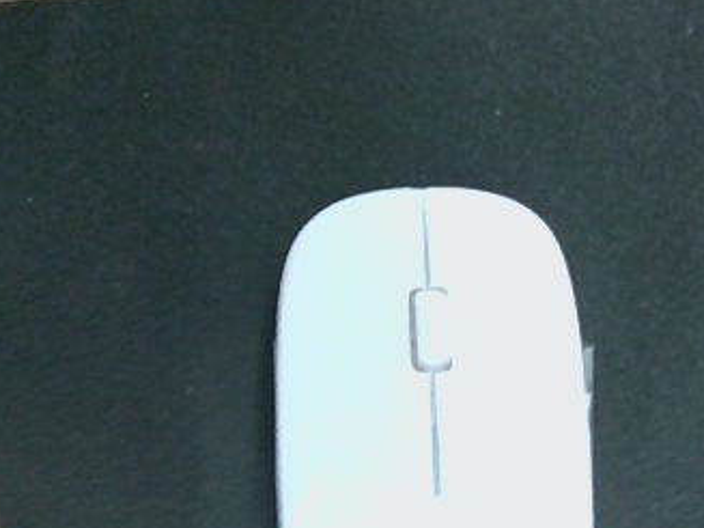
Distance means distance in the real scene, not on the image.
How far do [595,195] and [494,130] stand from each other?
0.080 ft

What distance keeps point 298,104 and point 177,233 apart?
35 millimetres

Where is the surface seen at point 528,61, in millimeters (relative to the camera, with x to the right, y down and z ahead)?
(35, -41, 198)

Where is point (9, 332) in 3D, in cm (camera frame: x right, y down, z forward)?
(-6.7, 1.4, 20.7)

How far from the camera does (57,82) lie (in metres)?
0.20

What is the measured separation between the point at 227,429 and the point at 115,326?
30mm

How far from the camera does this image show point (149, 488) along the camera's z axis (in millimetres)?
208

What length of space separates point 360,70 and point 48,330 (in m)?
0.08

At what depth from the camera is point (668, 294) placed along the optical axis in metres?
0.20

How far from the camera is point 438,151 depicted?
200 mm

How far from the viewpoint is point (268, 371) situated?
0.672 feet

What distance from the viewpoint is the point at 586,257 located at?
200mm

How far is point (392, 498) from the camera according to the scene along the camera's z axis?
0.19m

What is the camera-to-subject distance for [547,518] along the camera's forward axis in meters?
0.19

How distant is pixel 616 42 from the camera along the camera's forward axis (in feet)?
0.65

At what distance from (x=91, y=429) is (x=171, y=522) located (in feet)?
0.08

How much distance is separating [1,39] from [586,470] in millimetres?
141

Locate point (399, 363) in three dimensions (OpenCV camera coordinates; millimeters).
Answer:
(9, 19, 192)
